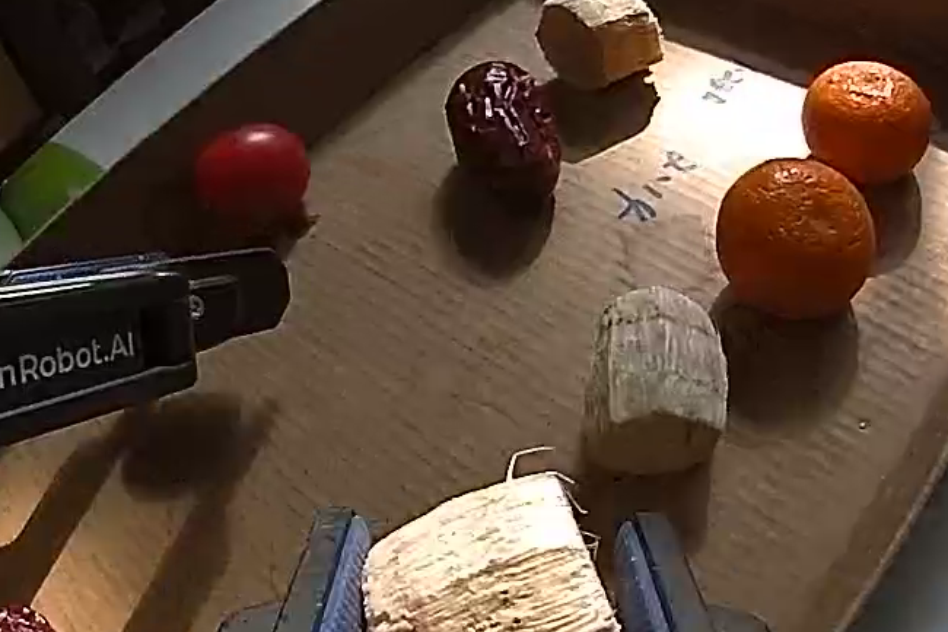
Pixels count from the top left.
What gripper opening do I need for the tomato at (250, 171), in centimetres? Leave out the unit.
3.2

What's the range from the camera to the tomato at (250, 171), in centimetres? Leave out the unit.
23.5

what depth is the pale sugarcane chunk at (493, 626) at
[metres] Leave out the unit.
0.108

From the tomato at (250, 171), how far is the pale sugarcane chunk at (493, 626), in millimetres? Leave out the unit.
162

